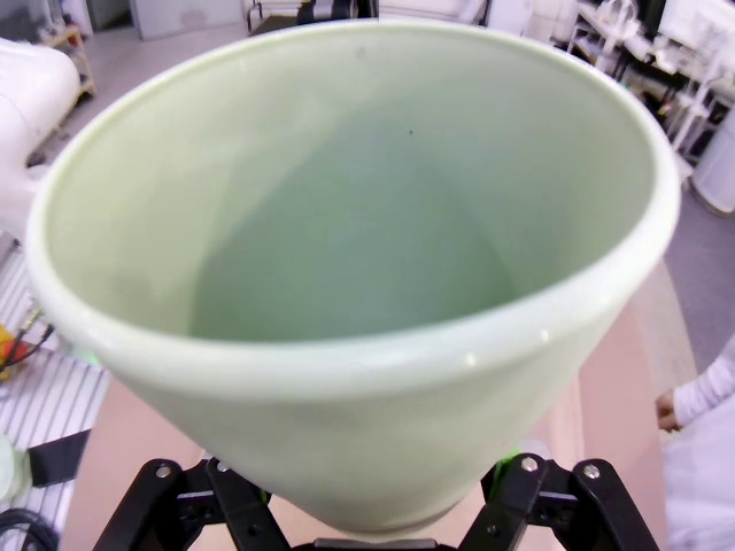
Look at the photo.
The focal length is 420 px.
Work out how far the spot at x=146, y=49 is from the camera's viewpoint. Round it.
287 centimeters
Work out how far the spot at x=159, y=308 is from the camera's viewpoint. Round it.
10 centimeters
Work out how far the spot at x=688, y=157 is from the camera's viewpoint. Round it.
214 centimeters
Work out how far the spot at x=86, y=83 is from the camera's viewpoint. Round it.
230 centimeters
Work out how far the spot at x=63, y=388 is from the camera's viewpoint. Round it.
49 centimeters
